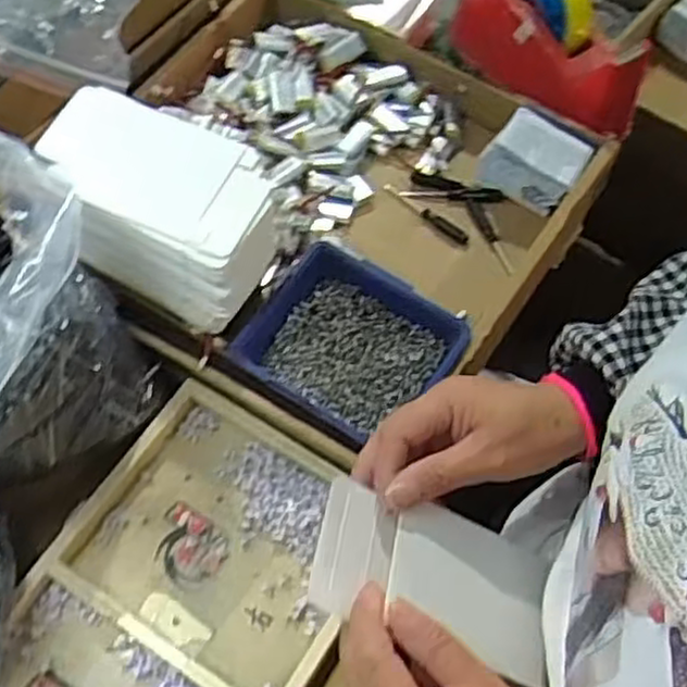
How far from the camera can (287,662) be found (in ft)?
1.77

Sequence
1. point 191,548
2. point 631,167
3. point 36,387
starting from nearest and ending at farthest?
point 36,387, point 191,548, point 631,167

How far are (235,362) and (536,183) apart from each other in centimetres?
29.7

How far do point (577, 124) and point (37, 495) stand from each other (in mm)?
520

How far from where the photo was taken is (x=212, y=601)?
1.843 feet

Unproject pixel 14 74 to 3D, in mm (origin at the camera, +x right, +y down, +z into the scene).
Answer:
(-242, -198, 604)

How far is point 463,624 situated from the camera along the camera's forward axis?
0.41 m

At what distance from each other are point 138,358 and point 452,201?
0.30 meters

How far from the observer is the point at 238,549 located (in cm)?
57.5

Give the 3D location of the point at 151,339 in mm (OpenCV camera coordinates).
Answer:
(-142, -3, 608)

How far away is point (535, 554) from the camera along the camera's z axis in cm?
46.0

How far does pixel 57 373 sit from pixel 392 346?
24.2 centimetres

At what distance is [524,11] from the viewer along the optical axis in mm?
691

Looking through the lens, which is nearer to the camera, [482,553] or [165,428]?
[482,553]

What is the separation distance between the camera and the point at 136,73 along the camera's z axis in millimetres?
732

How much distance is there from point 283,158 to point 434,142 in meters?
0.14

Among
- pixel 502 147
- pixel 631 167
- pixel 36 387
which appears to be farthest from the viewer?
pixel 631 167

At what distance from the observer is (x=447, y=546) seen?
419 millimetres

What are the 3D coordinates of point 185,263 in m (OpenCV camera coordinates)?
(-0.108, -0.054, 0.557)

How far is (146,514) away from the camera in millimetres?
587

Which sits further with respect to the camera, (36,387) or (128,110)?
(128,110)

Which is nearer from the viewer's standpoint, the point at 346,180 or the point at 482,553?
the point at 482,553

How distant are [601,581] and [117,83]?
1.640 ft
